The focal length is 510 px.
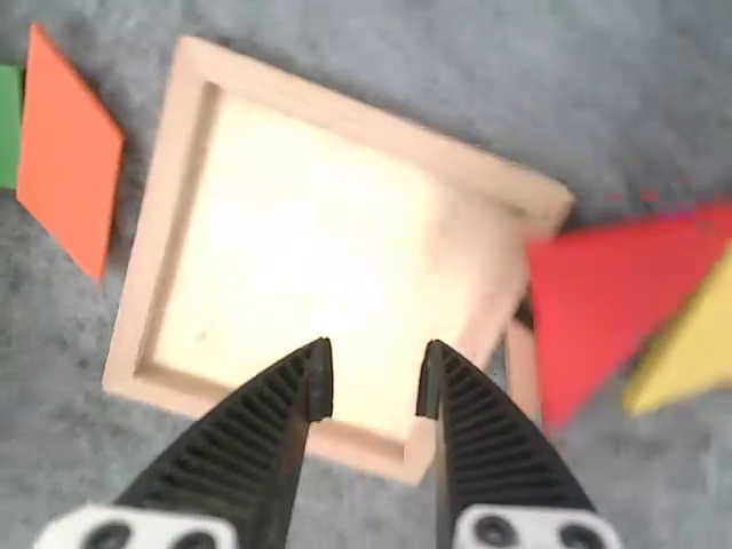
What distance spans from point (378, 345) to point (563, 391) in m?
0.066

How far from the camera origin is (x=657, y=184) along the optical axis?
16.6cm

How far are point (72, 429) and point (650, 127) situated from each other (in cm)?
22.9

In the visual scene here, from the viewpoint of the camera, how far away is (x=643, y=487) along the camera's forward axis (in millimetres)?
209

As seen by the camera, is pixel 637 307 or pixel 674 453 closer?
pixel 637 307

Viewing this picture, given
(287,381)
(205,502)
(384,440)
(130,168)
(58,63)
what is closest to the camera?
(205,502)

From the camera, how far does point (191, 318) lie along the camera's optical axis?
180mm

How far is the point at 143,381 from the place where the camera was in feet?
0.588

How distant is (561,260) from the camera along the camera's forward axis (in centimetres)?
16.0

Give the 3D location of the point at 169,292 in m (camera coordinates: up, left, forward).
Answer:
(-0.006, 0.070, 0.174)

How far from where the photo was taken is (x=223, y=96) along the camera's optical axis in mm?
153

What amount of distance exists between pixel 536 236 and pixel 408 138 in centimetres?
5.1

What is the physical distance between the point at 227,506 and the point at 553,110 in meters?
0.140

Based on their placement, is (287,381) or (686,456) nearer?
(287,381)

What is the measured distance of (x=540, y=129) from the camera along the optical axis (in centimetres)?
16.0

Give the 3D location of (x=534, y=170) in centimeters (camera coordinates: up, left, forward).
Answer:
(3.3, -5.0, 16.4)

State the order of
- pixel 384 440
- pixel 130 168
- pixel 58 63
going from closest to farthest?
pixel 58 63 → pixel 130 168 → pixel 384 440

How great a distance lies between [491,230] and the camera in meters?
0.169

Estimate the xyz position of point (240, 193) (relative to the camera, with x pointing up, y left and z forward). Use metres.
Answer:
(0.026, 0.043, 0.163)

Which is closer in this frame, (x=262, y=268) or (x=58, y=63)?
(x=58, y=63)

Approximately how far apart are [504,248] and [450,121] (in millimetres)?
45

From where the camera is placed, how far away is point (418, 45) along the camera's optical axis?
0.498 feet

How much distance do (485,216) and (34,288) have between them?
154 millimetres
